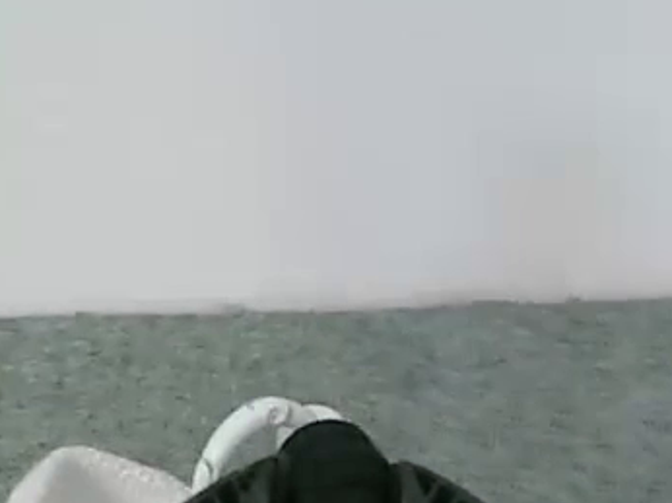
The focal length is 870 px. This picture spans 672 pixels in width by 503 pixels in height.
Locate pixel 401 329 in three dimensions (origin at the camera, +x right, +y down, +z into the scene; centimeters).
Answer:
(3.4, 4.0, 44.9)

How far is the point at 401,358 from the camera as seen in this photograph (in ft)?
1.42

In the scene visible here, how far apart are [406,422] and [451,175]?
0.12m

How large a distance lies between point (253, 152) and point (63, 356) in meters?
0.14

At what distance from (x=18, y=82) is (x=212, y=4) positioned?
0.10 m

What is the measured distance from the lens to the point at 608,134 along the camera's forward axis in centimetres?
40.4

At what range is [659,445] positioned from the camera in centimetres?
37.8

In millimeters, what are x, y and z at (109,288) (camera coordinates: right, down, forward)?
(-119, 20, 471)

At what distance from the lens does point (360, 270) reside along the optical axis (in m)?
0.46

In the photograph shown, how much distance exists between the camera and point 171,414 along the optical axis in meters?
0.41

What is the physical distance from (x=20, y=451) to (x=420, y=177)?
0.719 feet

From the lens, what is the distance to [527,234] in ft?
1.44

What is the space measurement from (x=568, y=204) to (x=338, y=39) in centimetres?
14.1

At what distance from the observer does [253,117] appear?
40.3 cm

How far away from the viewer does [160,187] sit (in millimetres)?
431

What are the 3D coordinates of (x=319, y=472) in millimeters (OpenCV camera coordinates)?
(-2, 32, 125)

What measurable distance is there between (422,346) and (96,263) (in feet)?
0.57

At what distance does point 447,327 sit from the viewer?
44.9 centimetres
